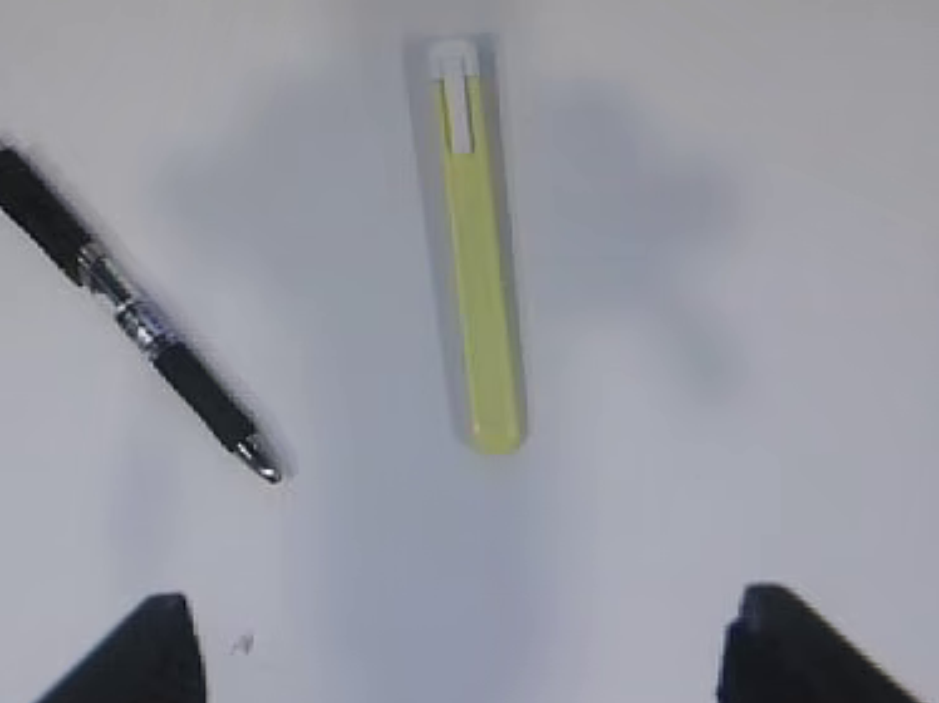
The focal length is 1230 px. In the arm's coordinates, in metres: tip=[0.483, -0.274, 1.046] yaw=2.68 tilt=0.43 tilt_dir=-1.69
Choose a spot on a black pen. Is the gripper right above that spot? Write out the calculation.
Black pen: pixel (16, 187)
Where the gripper would land: (567, 428)
Gap right in the image ≈ -0.175 m
Gap up in the image ≈ 0.077 m
Image right, in the arm's axes = (cos(yaw), sin(yaw)) = (cos(2.68), sin(2.68)) = (-0.895, 0.445)
Image up, in the arm's axes = (-sin(yaw), cos(yaw)) = (-0.445, -0.895)
Move = gap right · image right + gap up · image up = -0.175 · (-0.895, 0.445) + 0.077 · (-0.445, -0.895) = (0.122, -0.147) m
Goal = tip + move = (0.483, -0.274) + (0.122, -0.147) = (0.605, -0.421) m
Length of the move = √(0.122² + (-0.147)²) = 0.191 m
Lined up (within 0.02 m)? 0.191 ≥ 0.02, so no
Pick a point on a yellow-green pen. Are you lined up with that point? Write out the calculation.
Yellow-green pen: pixel (455, 61)
Where the gripper would land: (567, 428)
Gap right in the image ≈ -0.033 m
Gap up in the image ≈ 0.113 m
Image right, in the arm's axes = (cos(yaw), sin(yaw)) = (cos(2.68), sin(2.68)) = (-0.895, 0.445)
Image up, in the arm's axes = (-sin(yaw), cos(yaw)) = (-0.445, -0.895)
Move = gap right · image right + gap up · image up = -0.033 · (-0.895, 0.445) + 0.113 · (-0.445, -0.895) = (-0.021, -0.116) m
Goal = tip + move = (0.483, -0.274) + (-0.021, -0.116) = (0.462, -0.390) m
Length of the move = √((-0.021)² + (-0.116)²) = 0.118 m
Lined up (within 0.02 m)? 0.118 ≥ 0.02, so no
